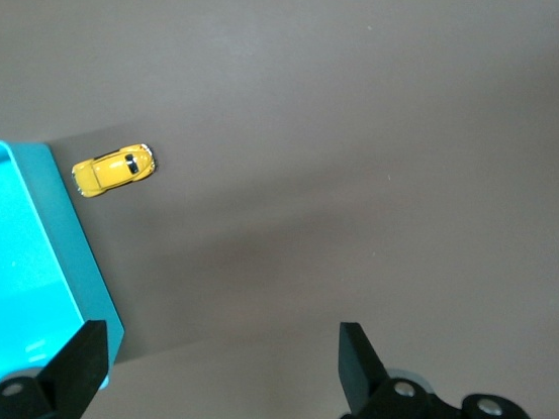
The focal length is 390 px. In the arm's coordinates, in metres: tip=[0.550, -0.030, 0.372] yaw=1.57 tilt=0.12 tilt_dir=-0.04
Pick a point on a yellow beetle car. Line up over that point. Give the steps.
Yellow beetle car: pixel (130, 164)
Going straight down, the gripper lands at: (243, 169)
Offset right in the image ≈ -0.143 m
Offset up in the image ≈ 0.016 m
Image right, in the arm's axes = (cos(yaw), sin(yaw)) = (cos(1.57), sin(1.57)) = (0.001, 1.000)
Image up, in the arm's axes = (-sin(yaw), cos(yaw)) = (-1.000, 0.001)
Move = offset right · image right + offset up · image up = -0.143 · (0.001, 1.000) + 0.016 · (-1.000, 0.001) = (-0.016, -0.143) m
New position = tip + move = (0.550, -0.030) + (-0.016, -0.143) = (0.534, -0.173) m
Distance to move = √((-0.016)² + (-0.143)²) = 0.144 m
Lined up to begin with (within 0.02 m)? 0.144 ≥ 0.02, so no
